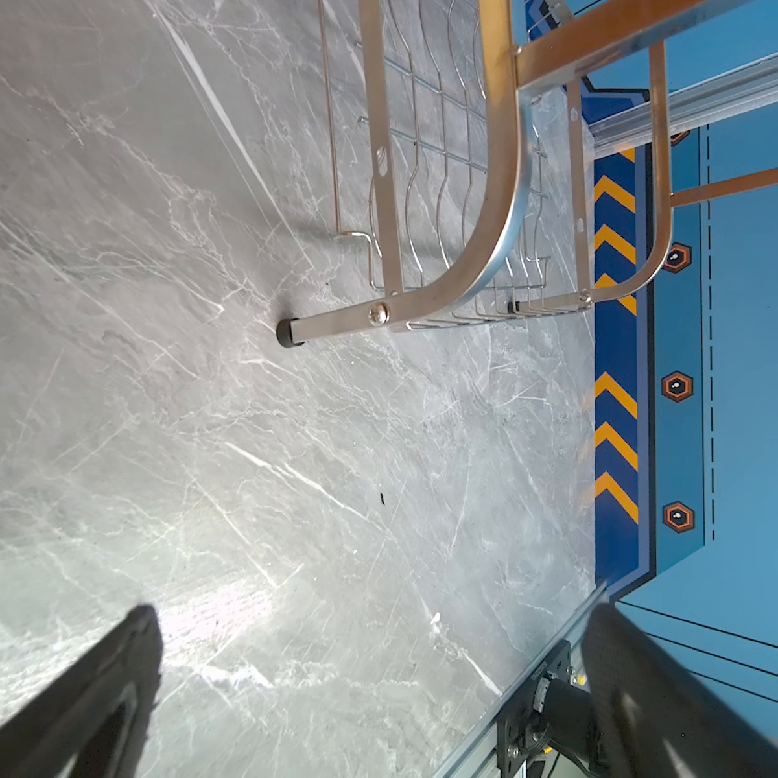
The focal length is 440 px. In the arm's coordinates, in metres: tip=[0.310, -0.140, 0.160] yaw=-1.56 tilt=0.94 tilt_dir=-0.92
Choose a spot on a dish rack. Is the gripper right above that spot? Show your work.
Dish rack: pixel (504, 169)
Going straight down, the gripper lands at: (121, 514)
Offset right in the image: about 0.072 m
Offset up in the image: about 0.123 m
Image right, in the arm's axes = (cos(yaw), sin(yaw)) = (cos(-1.56), sin(-1.56)) = (0.011, -1.000)
Image up, in the arm's axes = (-sin(yaw), cos(yaw)) = (1.000, 0.011)
Move = offset right * image right + offset up * image up = 0.072 * (0.011, -1.000) + 0.123 * (1.000, 0.011) = (0.124, -0.071) m
Goal = tip + move = (0.310, -0.140) + (0.124, -0.071) = (0.434, -0.211) m
Distance to move = sqrt(0.124^2 + (-0.071)^2) = 0.143 m
Lined up (within 0.02 m)? 0.143 >= 0.02, so no
